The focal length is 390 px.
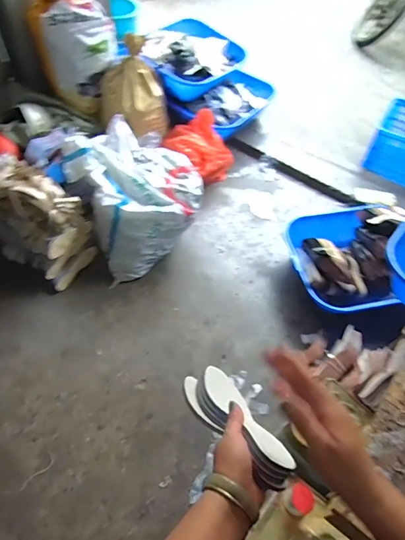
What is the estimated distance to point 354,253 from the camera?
5.660 ft

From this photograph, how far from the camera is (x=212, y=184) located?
2.168m

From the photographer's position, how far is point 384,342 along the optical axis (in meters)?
1.543

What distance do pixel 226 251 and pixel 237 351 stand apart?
1.784ft

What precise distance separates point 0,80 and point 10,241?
3.499 feet

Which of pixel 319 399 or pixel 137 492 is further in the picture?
pixel 137 492

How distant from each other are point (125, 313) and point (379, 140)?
62.51 inches

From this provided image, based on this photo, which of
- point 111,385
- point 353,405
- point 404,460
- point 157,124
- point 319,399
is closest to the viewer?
point 319,399

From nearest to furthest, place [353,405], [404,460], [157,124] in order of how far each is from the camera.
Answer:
1. [404,460]
2. [353,405]
3. [157,124]

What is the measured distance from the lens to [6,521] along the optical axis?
119.8cm

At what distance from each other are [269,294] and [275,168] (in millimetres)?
823

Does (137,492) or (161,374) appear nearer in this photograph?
(137,492)

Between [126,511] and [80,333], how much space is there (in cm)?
67.1

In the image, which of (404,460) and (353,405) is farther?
(353,405)

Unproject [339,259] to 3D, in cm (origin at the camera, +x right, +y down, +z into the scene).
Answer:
(55.1, -4.1, 157.3)

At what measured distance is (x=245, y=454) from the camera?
461 millimetres

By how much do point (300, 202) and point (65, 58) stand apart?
4.632 ft

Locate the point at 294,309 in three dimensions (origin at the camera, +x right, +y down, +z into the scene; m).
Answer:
(0.391, 0.169, 1.660)

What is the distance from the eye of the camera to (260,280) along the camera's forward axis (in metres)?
1.784

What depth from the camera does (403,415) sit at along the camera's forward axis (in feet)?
2.473

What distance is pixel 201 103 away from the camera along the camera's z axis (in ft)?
7.514

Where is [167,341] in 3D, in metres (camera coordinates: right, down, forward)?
(-0.141, 0.287, 1.566)

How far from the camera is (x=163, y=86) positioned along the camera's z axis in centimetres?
210.3
